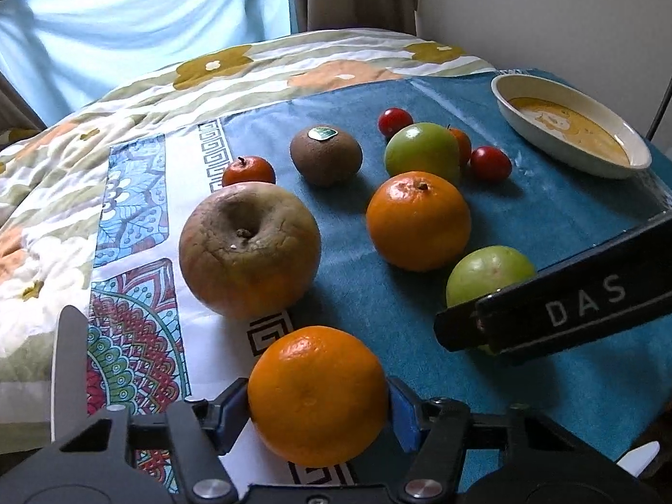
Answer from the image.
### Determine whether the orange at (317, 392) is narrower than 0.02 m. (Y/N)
N.

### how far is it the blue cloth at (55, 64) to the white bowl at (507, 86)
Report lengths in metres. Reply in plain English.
Approximately 1.624 m.

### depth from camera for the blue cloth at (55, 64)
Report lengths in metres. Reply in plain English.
Somewhere near 0.929 m.

